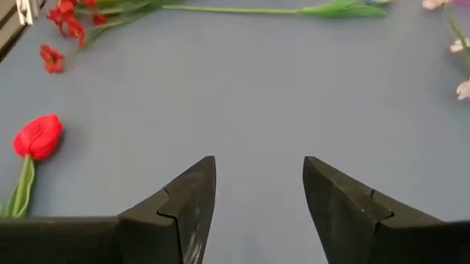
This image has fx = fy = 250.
<question>Suppose the gripper grabbed at its current spot and missed the long green leaf @ (17, 208); from the camera's view, was the long green leaf @ (17, 208) to the left or right of the miss?</question>
<answer>left</answer>
<question>Which way should I slide the picture under the crop box to centre the red tulip stem @ (22, 182), right or left?</question>
<answer>right</answer>
<question>Counting pixel columns from the left edge, does the long green leaf @ (17, 208) come after the middle column?</question>
<answer>no</answer>
<question>Moving the red tulip stem @ (22, 182) which way, right or left, would make it more off-centre in the picture?</question>
<answer>left</answer>
